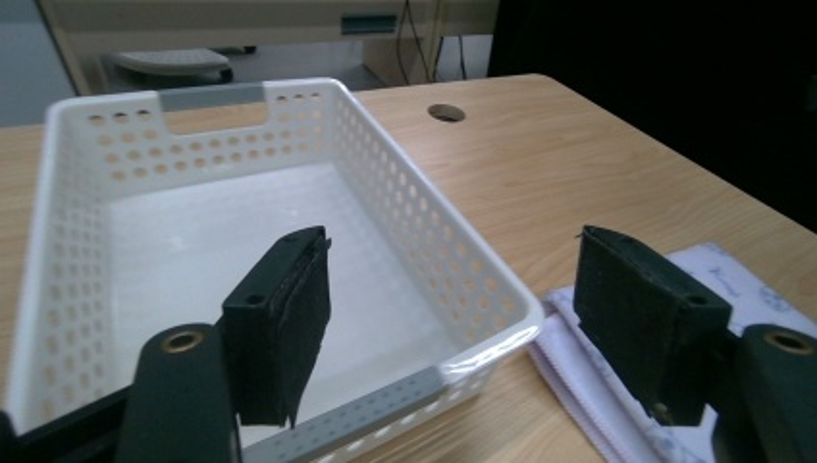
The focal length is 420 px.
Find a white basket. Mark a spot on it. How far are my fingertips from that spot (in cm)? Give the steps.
Where the fingertips would meet: pixel (444, 259), depth ≈ 11.4 cm
White basket: pixel (166, 207), depth ≈ 33.7 cm
Forward = object depth - fingertip depth = 33.7 - 11.4 = 22.3 cm
Right of the fingertips ≈ -20.6 cm
Down from the fingertips ≈ -2.7 cm
Distance = √(forward² + right² + down²) = √(22.3² + (-20.6)² + (-2.7)²) = 30.5 cm
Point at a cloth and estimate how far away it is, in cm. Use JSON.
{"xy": [629, 438], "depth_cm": 23.2}
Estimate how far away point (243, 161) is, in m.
0.371
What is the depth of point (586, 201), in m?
0.426
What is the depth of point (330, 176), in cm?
39.6
